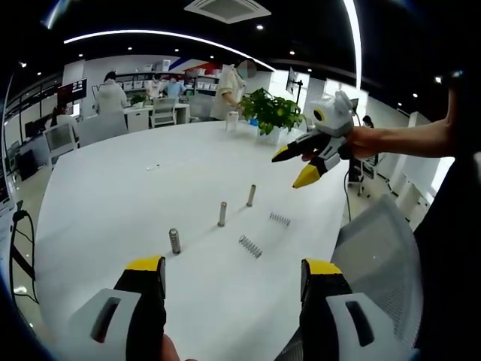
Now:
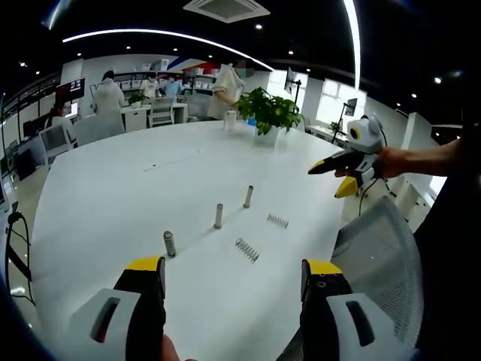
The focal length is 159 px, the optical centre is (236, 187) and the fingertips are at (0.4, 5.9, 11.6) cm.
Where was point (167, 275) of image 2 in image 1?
[168, 275]
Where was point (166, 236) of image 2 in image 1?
[172, 233]
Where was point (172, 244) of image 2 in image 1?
[177, 241]
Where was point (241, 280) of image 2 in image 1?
[244, 276]
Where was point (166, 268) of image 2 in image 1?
[167, 268]
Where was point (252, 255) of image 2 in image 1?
[255, 252]
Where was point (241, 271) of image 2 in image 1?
[244, 269]
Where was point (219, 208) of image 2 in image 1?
[223, 206]
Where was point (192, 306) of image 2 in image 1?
[195, 303]
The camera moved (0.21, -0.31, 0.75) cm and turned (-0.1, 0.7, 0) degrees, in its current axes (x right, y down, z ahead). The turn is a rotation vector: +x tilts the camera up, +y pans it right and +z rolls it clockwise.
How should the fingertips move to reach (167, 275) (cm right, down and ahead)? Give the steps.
Match in image 1: (168, 275)
Lens distortion: too large to triangulate
Estimated depth ≈ 21.1 cm
Right of the camera ≈ -11.3 cm
Down from the camera ≈ 14.2 cm
Offset = (right, down, depth) - fingertips = (-11.3, 14.2, 21.1) - (0.4, 5.9, 11.6) = (-11.7, 8.3, 9.5) cm
Between the fingers? no
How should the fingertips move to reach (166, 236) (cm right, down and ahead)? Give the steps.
Match in image 1: (172, 233)
Lens distortion: small
Without the rotation = (172, 233) rotated by (0.1, -0.7, 0) degrees = (170, 233)
Parallax in x = 170 - 166 = 4 px, too small to triangulate
Estimated depth ≈ 21.5 cm
Right of the camera ≈ -10.6 cm
Down from the camera ≈ 7.4 cm
Offset = (right, down, depth) - fingertips = (-10.6, 7.4, 21.5) - (0.4, 5.9, 11.6) = (-11.0, 1.5, 9.9) cm
Between the fingers? no
